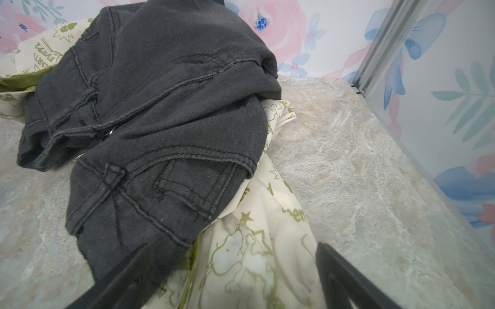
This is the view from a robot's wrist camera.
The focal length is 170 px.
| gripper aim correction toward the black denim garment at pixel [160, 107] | 6 cm left; 6 cm up. |
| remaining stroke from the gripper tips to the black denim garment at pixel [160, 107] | 8 cm. |
